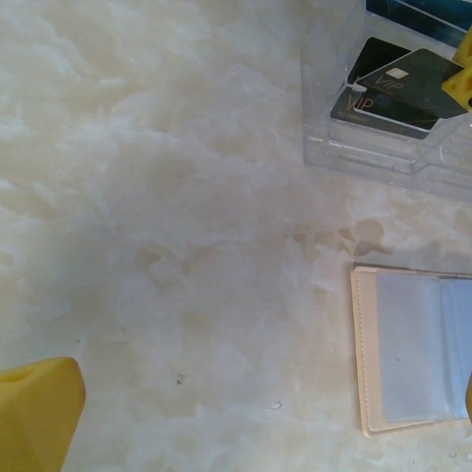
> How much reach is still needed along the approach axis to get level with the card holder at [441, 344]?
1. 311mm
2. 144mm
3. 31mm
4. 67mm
2
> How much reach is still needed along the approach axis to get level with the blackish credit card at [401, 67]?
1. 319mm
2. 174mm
2
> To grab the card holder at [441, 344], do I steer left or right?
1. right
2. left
1
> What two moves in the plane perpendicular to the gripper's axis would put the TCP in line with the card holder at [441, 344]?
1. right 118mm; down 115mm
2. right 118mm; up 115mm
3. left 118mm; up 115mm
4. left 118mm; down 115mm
1
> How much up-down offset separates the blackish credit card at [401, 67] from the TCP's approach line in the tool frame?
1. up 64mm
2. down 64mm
1
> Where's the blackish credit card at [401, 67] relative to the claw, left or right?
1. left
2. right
2
